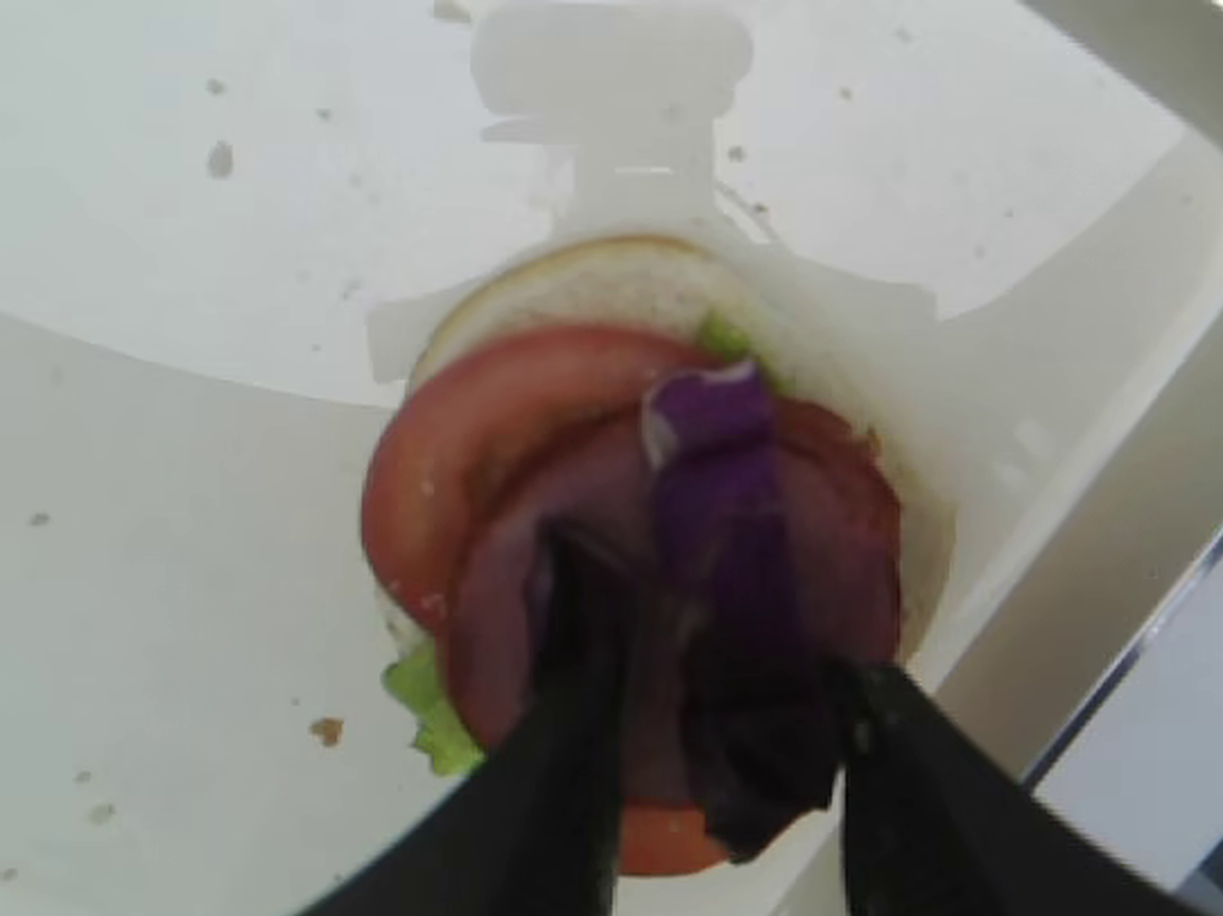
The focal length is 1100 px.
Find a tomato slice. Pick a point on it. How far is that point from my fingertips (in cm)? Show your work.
Where the fingertips would meet: pixel (735, 746), depth ≈ 12.1 cm
Tomato slice: pixel (469, 428), depth ≈ 14.9 cm
Forward = object depth − fingertip depth = 14.9 − 12.1 = 2.8 cm
Right of the fingertips ≈ -3.6 cm
Down from the fingertips ≈ -3.6 cm
Total distance = √(forward² + right² + down²) = √(2.8² + (-3.6)² + (-3.6)²) = 5.8 cm
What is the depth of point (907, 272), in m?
0.17
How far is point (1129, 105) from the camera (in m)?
0.17
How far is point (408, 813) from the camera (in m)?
0.20
